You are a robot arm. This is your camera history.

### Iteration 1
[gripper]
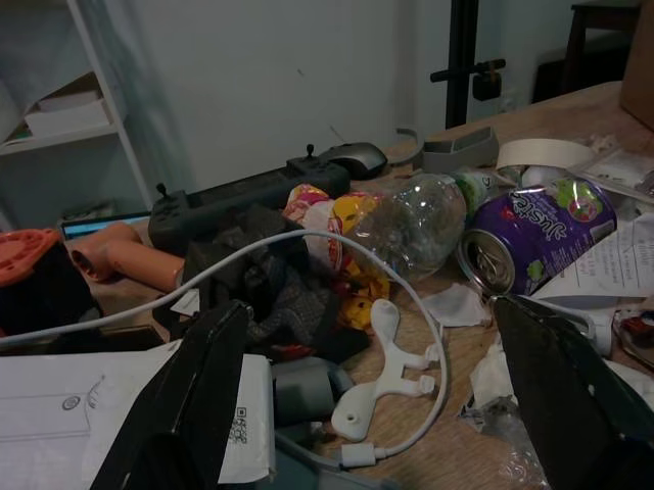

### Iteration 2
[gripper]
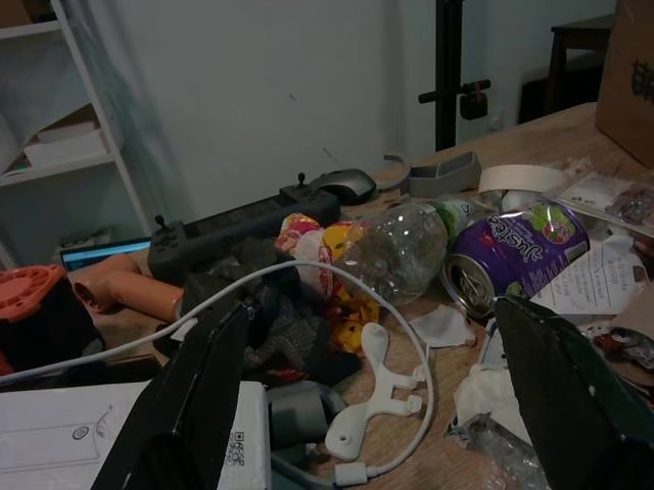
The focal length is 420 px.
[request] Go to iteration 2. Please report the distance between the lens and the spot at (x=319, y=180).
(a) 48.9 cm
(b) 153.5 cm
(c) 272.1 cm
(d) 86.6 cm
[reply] a
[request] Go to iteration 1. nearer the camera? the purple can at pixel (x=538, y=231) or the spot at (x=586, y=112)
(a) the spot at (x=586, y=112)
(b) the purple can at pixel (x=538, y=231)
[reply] b
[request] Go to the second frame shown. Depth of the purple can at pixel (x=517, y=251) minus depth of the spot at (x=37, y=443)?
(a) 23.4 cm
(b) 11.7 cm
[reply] b
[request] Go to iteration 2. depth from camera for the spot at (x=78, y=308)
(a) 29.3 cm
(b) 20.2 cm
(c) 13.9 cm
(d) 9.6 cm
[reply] a
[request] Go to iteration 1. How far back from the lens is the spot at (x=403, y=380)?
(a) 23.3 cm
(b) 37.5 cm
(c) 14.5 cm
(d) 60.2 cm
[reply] a
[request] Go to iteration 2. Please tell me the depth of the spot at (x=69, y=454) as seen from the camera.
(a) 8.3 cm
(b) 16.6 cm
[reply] b
